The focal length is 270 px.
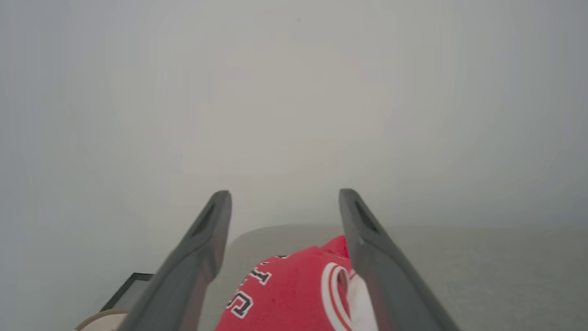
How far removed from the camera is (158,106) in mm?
567

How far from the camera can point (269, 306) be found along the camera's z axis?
25.9cm

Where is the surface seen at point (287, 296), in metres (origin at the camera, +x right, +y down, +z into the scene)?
(-0.007, 0.119, 0.253)

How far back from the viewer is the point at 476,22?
1.514 ft

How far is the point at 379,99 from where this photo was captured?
0.53 meters

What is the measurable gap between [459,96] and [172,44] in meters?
0.56

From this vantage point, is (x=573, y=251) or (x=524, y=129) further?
(x=524, y=129)

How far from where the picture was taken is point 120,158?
624mm

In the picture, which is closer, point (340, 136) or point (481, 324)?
point (481, 324)

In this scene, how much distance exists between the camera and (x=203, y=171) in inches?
24.59

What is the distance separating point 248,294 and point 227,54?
1.397 ft

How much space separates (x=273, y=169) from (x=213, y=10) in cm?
33.5

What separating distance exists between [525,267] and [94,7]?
804mm

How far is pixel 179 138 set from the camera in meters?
0.59

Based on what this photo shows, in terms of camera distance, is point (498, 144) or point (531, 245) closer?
point (531, 245)

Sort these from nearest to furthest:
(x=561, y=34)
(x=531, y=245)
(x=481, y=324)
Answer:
(x=481, y=324), (x=531, y=245), (x=561, y=34)

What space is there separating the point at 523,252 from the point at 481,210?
0.883 ft

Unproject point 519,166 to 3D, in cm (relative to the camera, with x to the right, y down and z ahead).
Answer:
(46.1, 0.3, 55.5)

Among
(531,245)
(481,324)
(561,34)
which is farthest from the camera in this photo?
(561,34)

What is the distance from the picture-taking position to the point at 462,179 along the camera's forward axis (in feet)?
1.89

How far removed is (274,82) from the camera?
0.53 meters

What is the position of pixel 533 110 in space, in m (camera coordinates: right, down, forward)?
(0.456, -0.104, 0.509)

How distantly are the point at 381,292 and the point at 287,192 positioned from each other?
0.56 meters
